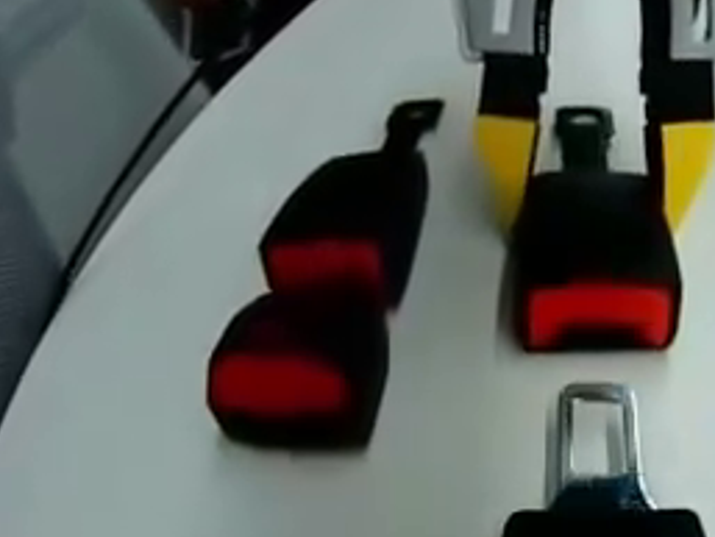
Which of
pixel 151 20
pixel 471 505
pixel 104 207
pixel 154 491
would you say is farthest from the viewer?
pixel 151 20

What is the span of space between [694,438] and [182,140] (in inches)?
13.47

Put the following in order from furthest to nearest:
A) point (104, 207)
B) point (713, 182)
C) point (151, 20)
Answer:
1. point (151, 20)
2. point (104, 207)
3. point (713, 182)

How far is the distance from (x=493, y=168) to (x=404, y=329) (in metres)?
0.065

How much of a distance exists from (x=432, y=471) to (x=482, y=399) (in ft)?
0.093

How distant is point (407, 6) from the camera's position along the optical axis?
47.7 centimetres

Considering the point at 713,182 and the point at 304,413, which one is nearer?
the point at 304,413

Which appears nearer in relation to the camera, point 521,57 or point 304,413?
point 304,413

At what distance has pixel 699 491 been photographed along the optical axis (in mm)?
131

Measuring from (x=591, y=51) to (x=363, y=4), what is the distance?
0.791 feet

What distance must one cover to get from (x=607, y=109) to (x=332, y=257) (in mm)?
159

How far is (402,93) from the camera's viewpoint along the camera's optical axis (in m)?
0.342

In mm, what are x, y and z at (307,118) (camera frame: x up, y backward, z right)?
(88, -346, -34)

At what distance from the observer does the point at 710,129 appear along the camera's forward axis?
0.585 ft

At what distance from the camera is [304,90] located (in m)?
0.379

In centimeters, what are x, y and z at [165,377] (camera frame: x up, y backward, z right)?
(-3.8, -22.0, -7.7)

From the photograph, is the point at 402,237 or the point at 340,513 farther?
the point at 402,237

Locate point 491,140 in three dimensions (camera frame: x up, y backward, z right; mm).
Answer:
(45, -201, 45)

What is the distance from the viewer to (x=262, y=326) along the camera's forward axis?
0.176 m

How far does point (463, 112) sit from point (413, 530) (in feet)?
0.739

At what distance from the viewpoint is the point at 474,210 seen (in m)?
0.241

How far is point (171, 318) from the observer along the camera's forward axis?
243 millimetres

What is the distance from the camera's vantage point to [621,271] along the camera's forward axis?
157mm
